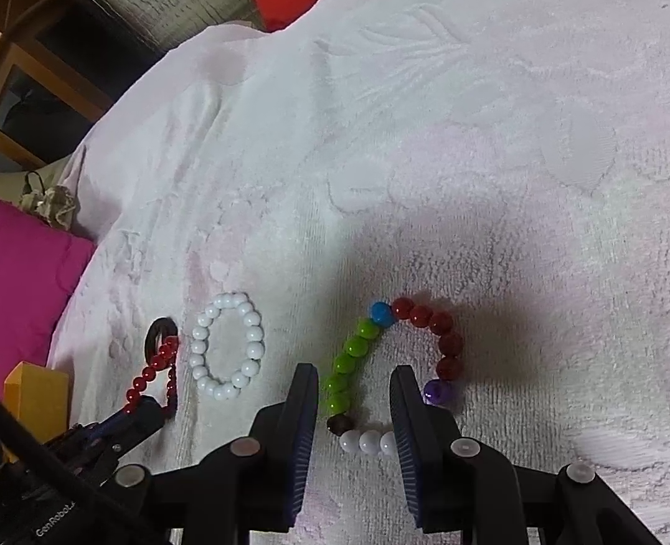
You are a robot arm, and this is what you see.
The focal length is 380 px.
Which is farther out, the spot at x=329, y=41 or the spot at x=355, y=128? -> The spot at x=329, y=41.
Find the distance between the spot at x=419, y=164 and the spot at x=191, y=368. -> 18.3 centimeters.
Given the spot at x=58, y=128 and the spot at x=419, y=164, return the one closer to the camera. -> The spot at x=419, y=164.
